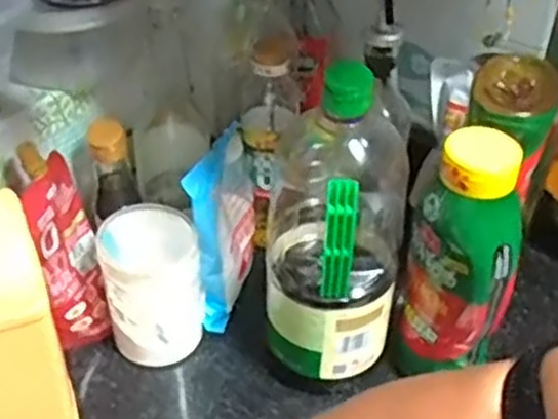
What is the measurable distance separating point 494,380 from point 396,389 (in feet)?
0.153

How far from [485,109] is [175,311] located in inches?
12.55

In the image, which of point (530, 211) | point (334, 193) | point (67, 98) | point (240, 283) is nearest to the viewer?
point (334, 193)

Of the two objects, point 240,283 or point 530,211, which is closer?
point 240,283

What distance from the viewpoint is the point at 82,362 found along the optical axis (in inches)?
27.55

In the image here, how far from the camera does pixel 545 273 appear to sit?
789 mm

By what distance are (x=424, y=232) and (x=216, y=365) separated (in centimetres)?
23.2

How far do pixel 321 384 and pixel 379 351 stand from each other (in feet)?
0.194

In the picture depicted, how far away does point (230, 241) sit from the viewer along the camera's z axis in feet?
2.347

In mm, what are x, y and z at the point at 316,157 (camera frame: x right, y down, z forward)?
(29, -41, 608)

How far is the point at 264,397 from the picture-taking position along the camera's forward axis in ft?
2.209

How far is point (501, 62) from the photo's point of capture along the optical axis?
0.644 meters

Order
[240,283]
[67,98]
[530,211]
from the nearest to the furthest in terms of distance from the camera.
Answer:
1. [67,98]
2. [240,283]
3. [530,211]

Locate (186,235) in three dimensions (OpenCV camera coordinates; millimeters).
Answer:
(-84, 24, 698)

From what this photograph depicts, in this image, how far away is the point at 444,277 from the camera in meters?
0.596

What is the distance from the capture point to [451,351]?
631 mm

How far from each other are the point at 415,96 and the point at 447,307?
34.7 cm

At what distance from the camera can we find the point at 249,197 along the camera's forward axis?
76.8cm

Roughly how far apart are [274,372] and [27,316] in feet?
0.832

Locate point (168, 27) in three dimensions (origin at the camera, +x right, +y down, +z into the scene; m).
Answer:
(-0.091, -0.150, 0.634)

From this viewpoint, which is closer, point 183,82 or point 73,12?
point 73,12

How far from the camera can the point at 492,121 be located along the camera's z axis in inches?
23.81

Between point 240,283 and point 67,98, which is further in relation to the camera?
point 240,283
